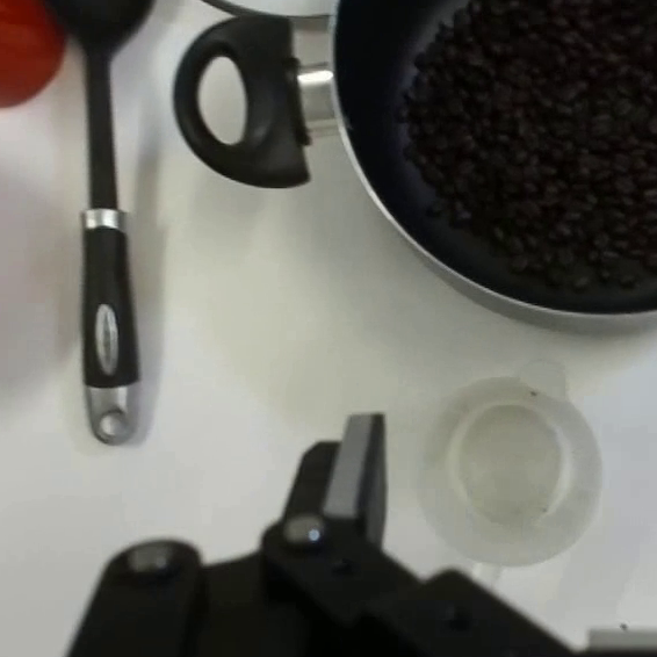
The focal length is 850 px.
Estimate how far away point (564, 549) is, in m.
0.461
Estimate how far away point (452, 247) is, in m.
0.470
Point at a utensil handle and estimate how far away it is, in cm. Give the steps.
Location: (110, 336)
Opposite edges: (104, 209), (114, 444)
Size in the image = √((114 − 104)² + (444 − 209)²) = 235 px
True size ≈ 13.1 cm
Depth = focal length × true size ÷ size in the image = 850 × 13.1 ÷ 235 = 47.4 cm
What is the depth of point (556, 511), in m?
0.463
